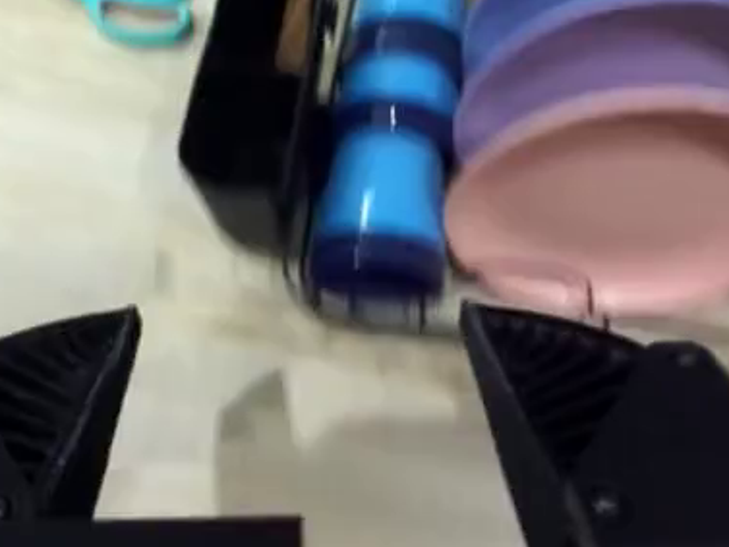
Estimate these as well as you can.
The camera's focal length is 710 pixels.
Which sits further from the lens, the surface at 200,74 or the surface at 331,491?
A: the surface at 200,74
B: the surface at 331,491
B
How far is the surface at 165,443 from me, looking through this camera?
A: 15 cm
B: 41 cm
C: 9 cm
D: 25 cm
B
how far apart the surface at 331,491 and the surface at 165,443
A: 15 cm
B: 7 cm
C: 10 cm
C
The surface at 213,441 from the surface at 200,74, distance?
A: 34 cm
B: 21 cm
B
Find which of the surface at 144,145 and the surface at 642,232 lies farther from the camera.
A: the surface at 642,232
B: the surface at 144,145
B
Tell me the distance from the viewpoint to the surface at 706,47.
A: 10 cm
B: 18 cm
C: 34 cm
C
